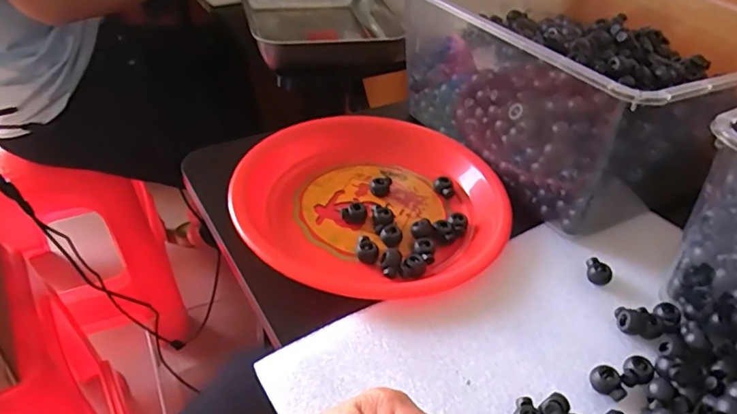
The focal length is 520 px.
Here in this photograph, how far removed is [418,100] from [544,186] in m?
0.183

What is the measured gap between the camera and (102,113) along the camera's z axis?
3.303 ft

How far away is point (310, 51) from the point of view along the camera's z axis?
2.087 ft

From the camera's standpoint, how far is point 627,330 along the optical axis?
1.183ft

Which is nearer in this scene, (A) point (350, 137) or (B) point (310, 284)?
(B) point (310, 284)

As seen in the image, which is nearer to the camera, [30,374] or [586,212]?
[586,212]

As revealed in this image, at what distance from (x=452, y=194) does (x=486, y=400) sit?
8.00 inches

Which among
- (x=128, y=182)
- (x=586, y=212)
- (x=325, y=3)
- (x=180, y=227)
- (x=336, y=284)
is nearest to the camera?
(x=336, y=284)

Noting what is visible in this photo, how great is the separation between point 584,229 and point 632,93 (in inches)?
5.33

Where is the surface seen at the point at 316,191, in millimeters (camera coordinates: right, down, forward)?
(-47, -14, 473)

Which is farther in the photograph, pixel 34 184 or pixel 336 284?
pixel 34 184

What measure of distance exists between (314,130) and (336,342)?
0.239m

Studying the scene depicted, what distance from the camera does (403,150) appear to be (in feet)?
1.717

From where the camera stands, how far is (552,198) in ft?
1.425

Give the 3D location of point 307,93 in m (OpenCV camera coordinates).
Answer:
(-0.082, -0.152, 0.701)

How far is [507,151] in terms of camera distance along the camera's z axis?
0.466m

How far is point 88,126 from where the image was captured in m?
1.018

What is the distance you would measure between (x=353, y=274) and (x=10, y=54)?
25.03 inches

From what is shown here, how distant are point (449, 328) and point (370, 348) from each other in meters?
0.056

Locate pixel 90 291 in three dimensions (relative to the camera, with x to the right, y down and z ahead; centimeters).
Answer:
(-53.7, 16.4, 101.3)

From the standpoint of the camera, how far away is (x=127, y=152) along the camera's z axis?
1.153m

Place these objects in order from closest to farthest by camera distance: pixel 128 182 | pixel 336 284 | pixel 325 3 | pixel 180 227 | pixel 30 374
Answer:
pixel 336 284, pixel 30 374, pixel 325 3, pixel 128 182, pixel 180 227

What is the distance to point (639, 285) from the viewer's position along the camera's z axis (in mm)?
401
